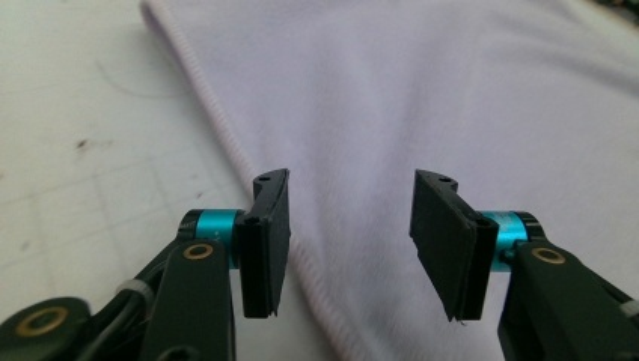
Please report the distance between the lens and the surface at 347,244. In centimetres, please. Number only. 13.0
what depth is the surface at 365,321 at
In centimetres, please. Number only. 11.3
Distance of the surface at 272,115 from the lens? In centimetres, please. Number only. 16.3
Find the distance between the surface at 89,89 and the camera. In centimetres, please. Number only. 14.9
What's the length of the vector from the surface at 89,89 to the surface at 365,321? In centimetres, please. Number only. 15.6
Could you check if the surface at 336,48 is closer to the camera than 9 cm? no
